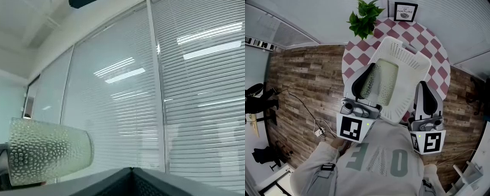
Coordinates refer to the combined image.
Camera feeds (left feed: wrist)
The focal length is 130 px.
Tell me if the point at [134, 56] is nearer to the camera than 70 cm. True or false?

False

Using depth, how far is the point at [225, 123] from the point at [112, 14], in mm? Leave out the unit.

1506

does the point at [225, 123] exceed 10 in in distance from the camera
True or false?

True

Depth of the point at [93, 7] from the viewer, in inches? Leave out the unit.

69.7

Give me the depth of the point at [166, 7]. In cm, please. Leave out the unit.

91.2

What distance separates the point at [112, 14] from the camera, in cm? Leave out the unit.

135.4

